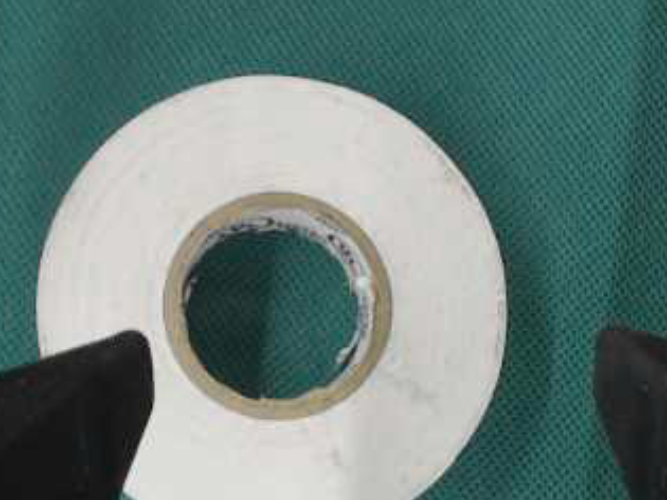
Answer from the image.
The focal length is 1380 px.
(1) is the surface at 553,445 closer than 4.1 inches to the camera
1) No
2) Yes
Solution: 1) No
(2) is the surface at 11,395 closer than 2.8 inches to the camera
1) Yes
2) No
Solution: 2) No
(3) is the surface at 301,369 closer than 3.8 inches to the camera
1) Yes
2) No
Solution: 2) No
